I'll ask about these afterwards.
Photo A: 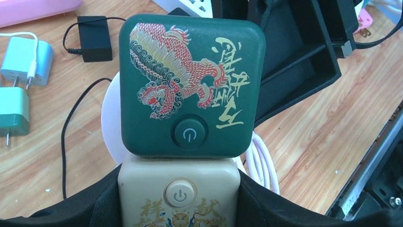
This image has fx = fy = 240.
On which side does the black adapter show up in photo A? left
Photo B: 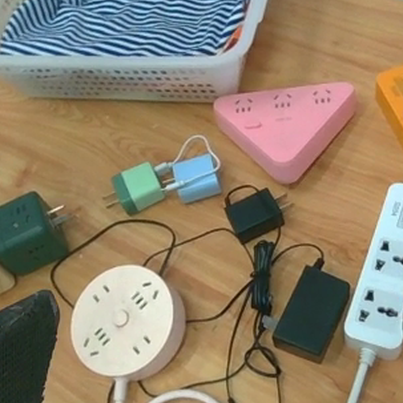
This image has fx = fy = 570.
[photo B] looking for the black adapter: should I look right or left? right
